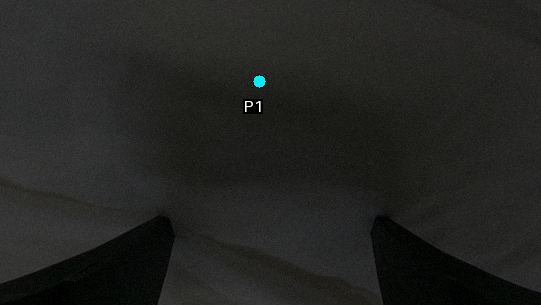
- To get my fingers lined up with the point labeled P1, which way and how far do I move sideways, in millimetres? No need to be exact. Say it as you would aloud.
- Left by two millimetres
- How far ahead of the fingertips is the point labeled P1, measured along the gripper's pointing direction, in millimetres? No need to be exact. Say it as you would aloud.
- Eleven millimetres
